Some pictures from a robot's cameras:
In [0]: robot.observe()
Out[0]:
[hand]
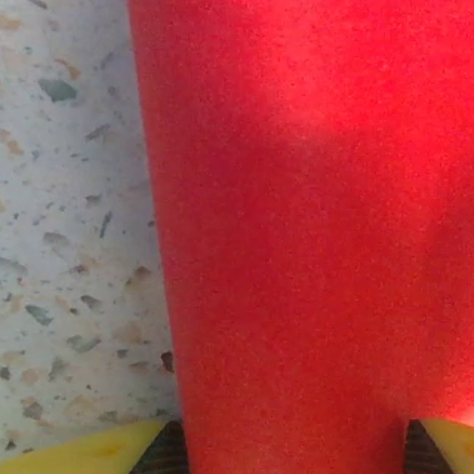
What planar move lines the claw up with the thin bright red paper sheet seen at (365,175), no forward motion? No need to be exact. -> You'd go 10 millimetres to the right and 44 millimetres up.
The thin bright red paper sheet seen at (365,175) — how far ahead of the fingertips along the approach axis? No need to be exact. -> Something like 8 millimetres.
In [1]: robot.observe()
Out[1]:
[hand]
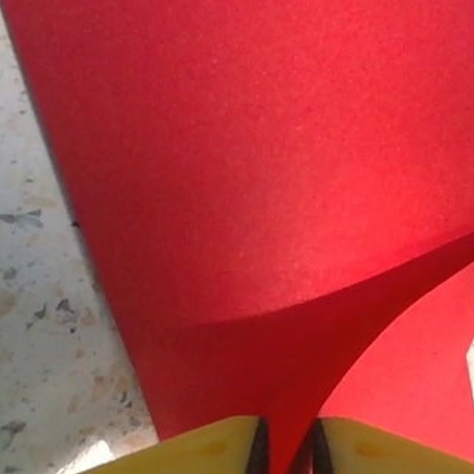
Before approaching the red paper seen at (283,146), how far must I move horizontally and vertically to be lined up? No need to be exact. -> Move 2 millimetres to the left and 33 millimetres up.
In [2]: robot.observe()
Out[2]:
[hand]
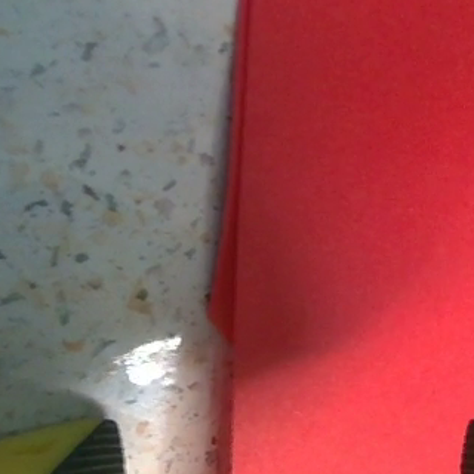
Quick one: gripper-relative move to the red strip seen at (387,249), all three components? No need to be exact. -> The fingertips need to go 20 millimetres to the right, 15 millimetres up and 39 millimetres forward.
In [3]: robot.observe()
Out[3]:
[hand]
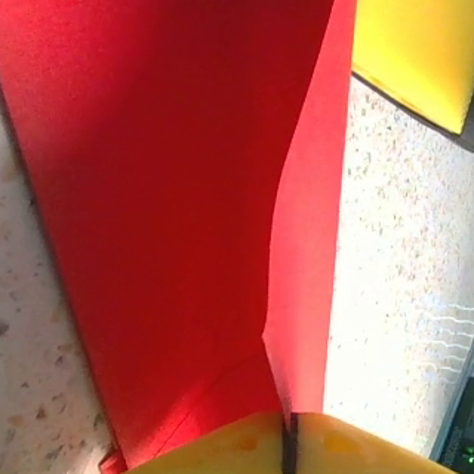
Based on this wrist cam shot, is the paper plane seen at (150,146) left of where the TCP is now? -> yes
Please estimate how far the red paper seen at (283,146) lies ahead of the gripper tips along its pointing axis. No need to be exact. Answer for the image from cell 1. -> That'd be 51 millimetres.
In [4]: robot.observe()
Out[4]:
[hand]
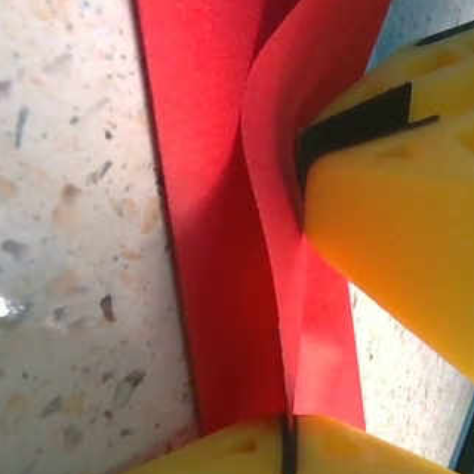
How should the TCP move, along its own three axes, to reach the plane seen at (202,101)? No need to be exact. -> You'd move 12 millimetres to the left, 54 millimetres up and 5 millimetres forward.
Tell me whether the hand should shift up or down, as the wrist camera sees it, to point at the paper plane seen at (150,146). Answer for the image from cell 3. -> Up, in the camera frame.
